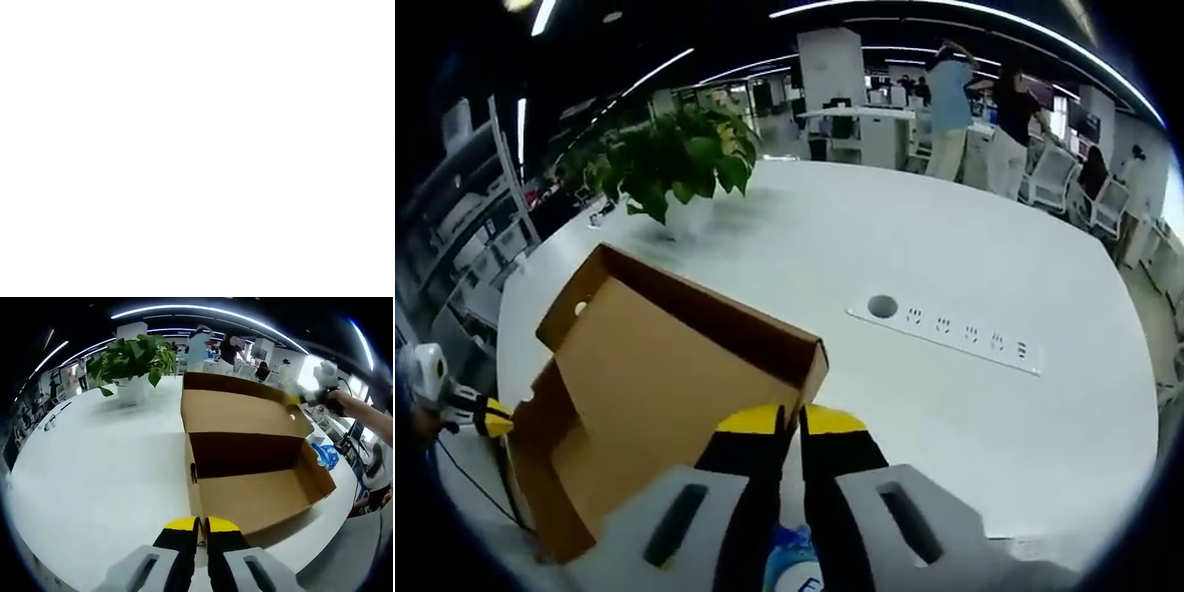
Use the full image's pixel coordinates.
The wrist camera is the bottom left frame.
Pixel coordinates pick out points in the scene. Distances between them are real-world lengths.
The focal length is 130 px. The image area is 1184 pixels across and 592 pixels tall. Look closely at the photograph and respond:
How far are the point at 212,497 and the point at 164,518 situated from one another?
87mm

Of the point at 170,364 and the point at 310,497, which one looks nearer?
the point at 310,497

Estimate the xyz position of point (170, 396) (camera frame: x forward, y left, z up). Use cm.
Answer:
(51.9, 14.3, 26.7)

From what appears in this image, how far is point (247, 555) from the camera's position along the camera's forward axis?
5.2cm

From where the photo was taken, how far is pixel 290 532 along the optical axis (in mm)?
179

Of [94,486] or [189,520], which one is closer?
[189,520]

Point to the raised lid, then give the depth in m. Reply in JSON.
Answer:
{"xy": [242, 411], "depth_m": 0.266}

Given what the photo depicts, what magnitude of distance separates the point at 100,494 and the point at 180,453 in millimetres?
201

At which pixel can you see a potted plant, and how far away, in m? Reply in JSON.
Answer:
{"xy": [131, 359], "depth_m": 0.269}

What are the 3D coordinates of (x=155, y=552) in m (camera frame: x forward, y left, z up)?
(0.053, 0.026, -0.052)

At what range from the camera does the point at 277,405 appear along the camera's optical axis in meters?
0.31

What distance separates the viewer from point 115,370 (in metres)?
0.27

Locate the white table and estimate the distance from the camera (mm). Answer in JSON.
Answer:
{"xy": [92, 475], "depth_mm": 211}

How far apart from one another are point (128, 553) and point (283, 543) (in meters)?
0.27

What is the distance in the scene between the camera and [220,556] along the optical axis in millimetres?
55

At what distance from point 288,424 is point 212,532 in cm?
33.4

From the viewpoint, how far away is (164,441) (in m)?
0.31

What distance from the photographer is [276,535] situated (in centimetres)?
17.7

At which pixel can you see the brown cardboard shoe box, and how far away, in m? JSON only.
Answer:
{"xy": [258, 493], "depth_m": 0.223}

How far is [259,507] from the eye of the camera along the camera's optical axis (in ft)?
0.67

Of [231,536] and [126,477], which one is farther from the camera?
[126,477]
